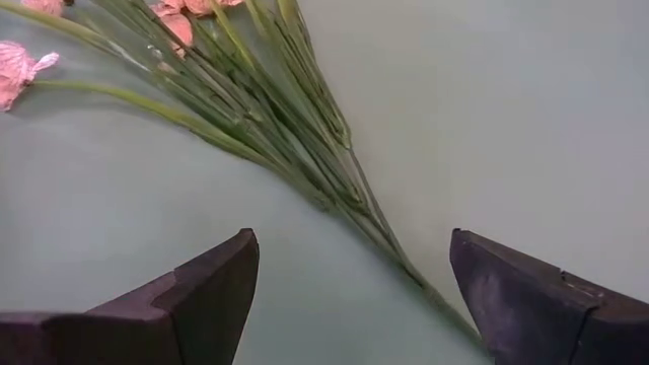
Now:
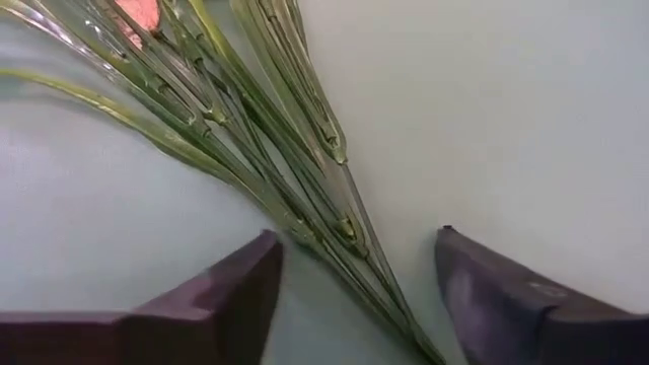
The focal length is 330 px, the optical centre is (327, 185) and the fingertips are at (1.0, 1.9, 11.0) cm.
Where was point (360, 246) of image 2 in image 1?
[364, 207]
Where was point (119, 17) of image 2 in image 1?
[169, 39]
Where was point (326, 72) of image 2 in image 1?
[333, 80]
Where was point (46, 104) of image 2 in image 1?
[109, 110]
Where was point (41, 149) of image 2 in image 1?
[102, 145]
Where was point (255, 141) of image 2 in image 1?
[280, 133]
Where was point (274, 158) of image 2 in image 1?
[296, 146]
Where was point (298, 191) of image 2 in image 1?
[316, 169]
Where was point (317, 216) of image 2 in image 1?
[331, 187]
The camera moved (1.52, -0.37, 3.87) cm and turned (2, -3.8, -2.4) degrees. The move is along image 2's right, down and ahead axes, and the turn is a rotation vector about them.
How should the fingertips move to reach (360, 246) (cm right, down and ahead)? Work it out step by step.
In image 1: (364, 207)
Lens distortion: small
With the camera's turn undone = (364, 207) rotated by (-2, 3.8, 2.4) degrees = (385, 221)
Disparity in x = 385 − 360 = 25 px
Pixels from centre = 385 − 327 = 58 px
Depth = (focal length × move right − pixels from centre × move ahead) / disparity = (330 × 1.52 − 58 × 3.87) / 25 = (501.6 − 224.46) / 25 = 277.14 / 25 = 11.1 cm
Right of the camera = (x − centre x) × depth / focal length = (360 − 327) × 11.1 / 330 = 1.1 cm
Down from the camera = (y − centre y) × depth / focal length = (246 − 185) × 11.1 / 330 = 2.1 cm
Offset = (right, down, depth) − fingertips = (1.1, 2.1, 11.1) − (1.0, 1.9, 11.0) = (0.1, 0.2, 0.1) cm
Between the fingers? yes
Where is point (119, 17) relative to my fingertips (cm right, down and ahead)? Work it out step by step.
In image 1: (169, 39)
Lens distortion: small
With the camera's turn undone = (169, 39) rotated by (-2, 3.8, 2.4) degrees = (203, 51)
Disparity in x = 203 − 119 = 84 px
Pixels from centre = 203 − 327 = -124 px
Depth = (focal length × move right − pixels from centre × move ahead) / disparity = (330 × 1.52 − (-124) × 3.87) / 84 = (501.6 − (-479.88)) / 84 = 981.48 / 84 = 11.7 cm
Right of the camera = (x − centre x) × depth / focal length = (119 − 327) × 11.7 / 330 = -7.4 cm
Down from the camera = (y − centre y) × depth / focal length = (17 − 185) × 11.7 / 330 = -6.0 cm
Offset = (right, down, depth) − fingertips = (-7.4, -6.0, 11.7) − (1.0, 1.9, 11.0) = (-8.4, -7.9, 0.7) cm
Between the fingers? no
